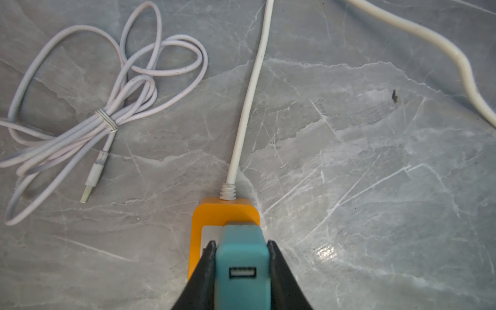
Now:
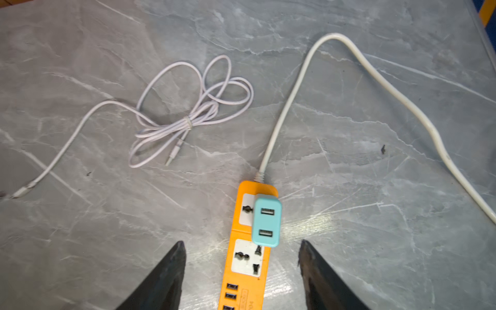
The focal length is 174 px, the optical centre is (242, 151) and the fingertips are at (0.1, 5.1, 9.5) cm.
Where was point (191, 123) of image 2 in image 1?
[113, 121]
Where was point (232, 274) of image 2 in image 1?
out of view
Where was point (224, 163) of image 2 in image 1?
[185, 171]
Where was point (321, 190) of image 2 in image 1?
[332, 171]
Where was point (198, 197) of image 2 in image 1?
[155, 236]
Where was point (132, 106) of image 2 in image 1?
[1, 116]
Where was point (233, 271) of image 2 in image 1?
out of view
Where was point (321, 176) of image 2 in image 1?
[327, 151]
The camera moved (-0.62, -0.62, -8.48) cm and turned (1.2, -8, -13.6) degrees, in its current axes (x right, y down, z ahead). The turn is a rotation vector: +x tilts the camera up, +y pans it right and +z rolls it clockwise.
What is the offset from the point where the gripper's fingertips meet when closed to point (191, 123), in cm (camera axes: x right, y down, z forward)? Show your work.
Same point in image 1: (113, 121)
Lens distortion: small
With the camera's turn undone = (113, 121) rotated by (-1.2, 8, 13.6) degrees = (157, 103)
Parallax in x = 157 - 191 = -34 px
Pixels from centre = 157 - 242 = -85 px
Depth = (focal length * move right - pixels from centre * move ahead) / parallax = (174 * (-0.62) - (-85) * (-8.48)) / (-34) = (-107.88 - 720.8) / (-34) = -828.68 / (-34) = 24.4 cm
Right of the camera ~ -7.2 cm
Down from the camera ~ -3.6 cm
From the fingertips = (right, down, depth) - fingertips = (-7.2, -3.6, 24.4) - (0.1, 5.1, 9.5) = (-7.3, -8.7, 14.9) cm
If I closed now, would that point be between the fingertips? no
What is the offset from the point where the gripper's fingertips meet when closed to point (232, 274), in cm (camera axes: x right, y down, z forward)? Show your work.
Same point in image 1: out of view, so can't triangulate
Depth by eye ~ 20.0 cm
Right of the camera ~ -1.1 cm
Down from the camera ~ 13.2 cm
From the fingertips = (right, down, depth) - fingertips = (-1.1, 13.2, 20.0) - (0.1, 5.1, 9.5) = (-1.2, 8.1, 10.5) cm
If I closed now, would that point be between the fingertips? no
